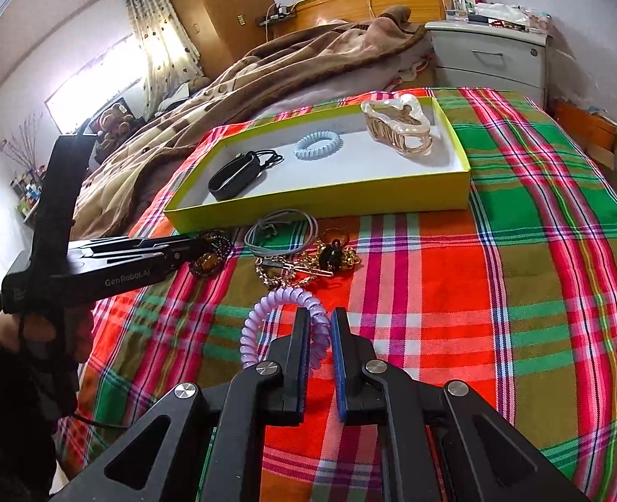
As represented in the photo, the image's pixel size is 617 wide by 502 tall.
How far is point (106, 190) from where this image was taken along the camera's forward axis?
0.66 m

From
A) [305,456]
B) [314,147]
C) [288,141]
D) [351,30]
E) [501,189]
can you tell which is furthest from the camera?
[351,30]

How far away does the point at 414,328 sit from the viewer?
0.13 metres

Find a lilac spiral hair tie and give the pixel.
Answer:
[273, 320]

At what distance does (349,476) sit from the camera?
0.292ft

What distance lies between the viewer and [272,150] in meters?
0.31

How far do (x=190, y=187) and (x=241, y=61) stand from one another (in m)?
1.29

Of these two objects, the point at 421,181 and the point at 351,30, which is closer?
the point at 421,181

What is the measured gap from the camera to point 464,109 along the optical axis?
25.2cm

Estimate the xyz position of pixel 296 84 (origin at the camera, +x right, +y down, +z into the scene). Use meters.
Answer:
(-0.032, -0.401, 0.549)

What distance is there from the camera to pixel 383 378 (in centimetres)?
6.8

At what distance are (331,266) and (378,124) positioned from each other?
0.511ft

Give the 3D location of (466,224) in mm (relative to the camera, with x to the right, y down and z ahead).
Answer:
(109, -18, 158)

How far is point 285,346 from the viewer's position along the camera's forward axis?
0.293 ft

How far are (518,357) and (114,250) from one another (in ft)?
0.97

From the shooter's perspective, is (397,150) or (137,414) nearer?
(137,414)

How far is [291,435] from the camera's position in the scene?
4.37 inches

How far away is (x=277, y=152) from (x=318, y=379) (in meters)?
0.26
